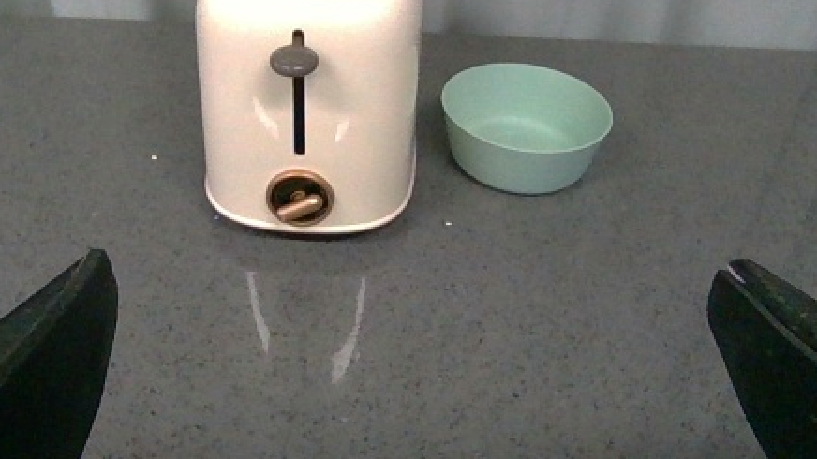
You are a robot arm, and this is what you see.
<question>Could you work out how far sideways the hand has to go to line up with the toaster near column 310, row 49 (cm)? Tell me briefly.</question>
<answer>From here, 2.4 centimetres left.</answer>
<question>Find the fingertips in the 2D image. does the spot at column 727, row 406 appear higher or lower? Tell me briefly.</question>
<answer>In the 2D image, the spot at column 727, row 406 appears lower than the fingertips.</answer>
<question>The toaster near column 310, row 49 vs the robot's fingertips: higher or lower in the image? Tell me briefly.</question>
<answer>In the image, the toaster near column 310, row 49 appears higher than the robot's fingertips.</answer>
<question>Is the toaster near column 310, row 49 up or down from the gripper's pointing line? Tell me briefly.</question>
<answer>Go down.</answer>
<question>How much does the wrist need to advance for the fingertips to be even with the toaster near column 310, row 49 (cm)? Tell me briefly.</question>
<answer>Approximately 27.0 centimetres.</answer>
